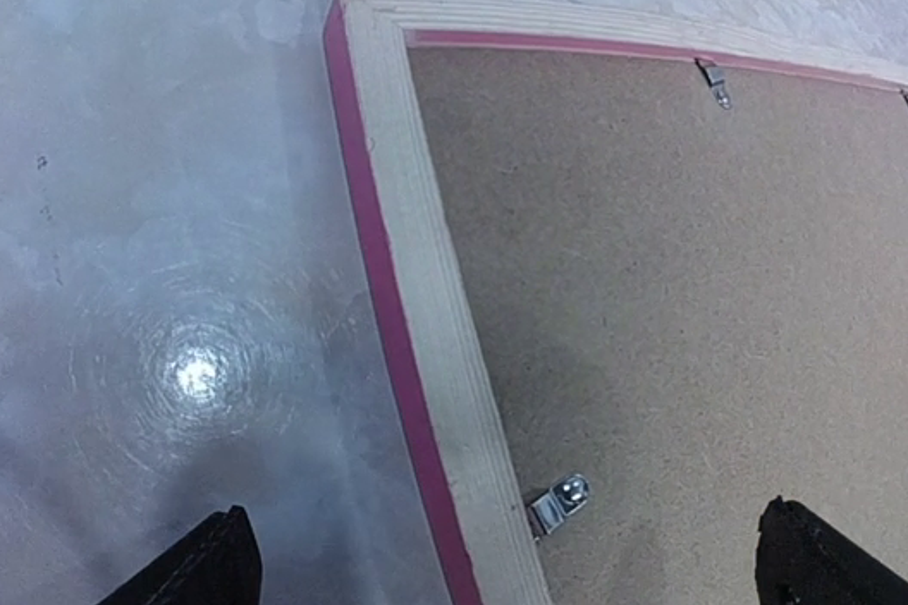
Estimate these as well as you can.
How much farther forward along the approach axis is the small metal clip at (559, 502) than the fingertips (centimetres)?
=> 2.7 centimetres
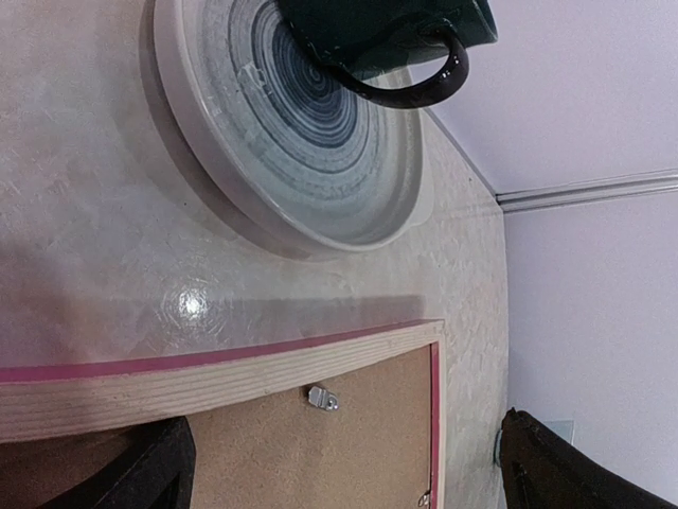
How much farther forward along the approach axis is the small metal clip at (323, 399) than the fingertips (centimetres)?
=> 4.7 centimetres
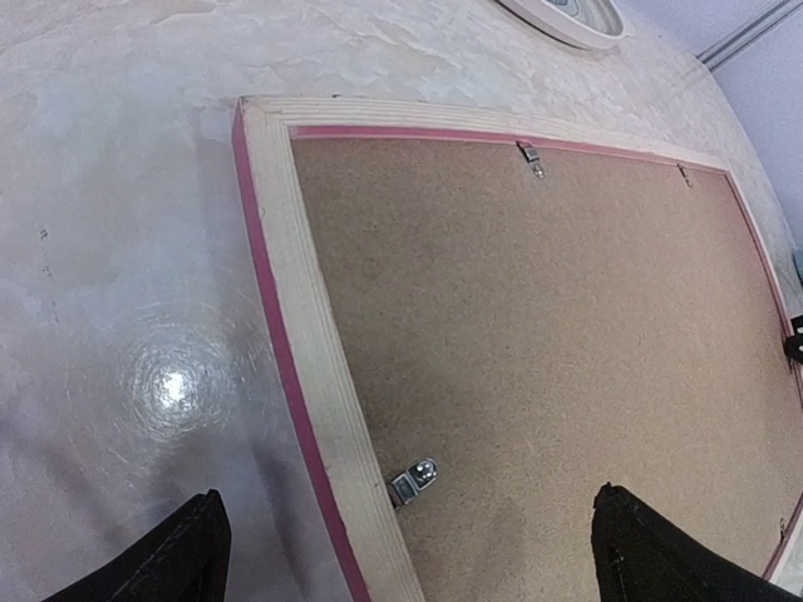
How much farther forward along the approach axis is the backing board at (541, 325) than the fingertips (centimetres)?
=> 7.7 centimetres
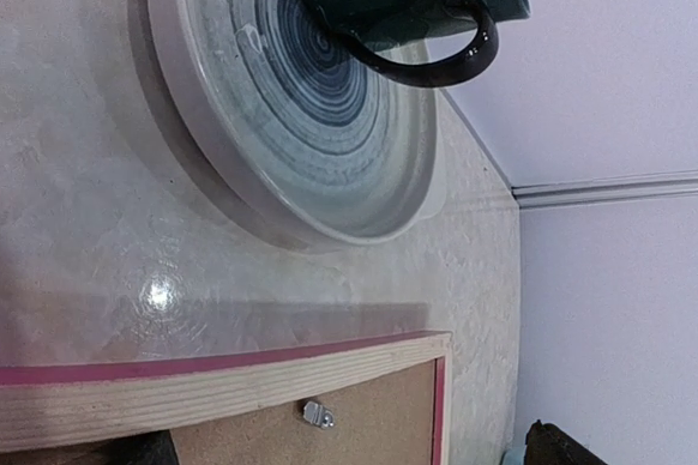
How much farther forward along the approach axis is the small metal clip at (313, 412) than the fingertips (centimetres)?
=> 4.4 centimetres
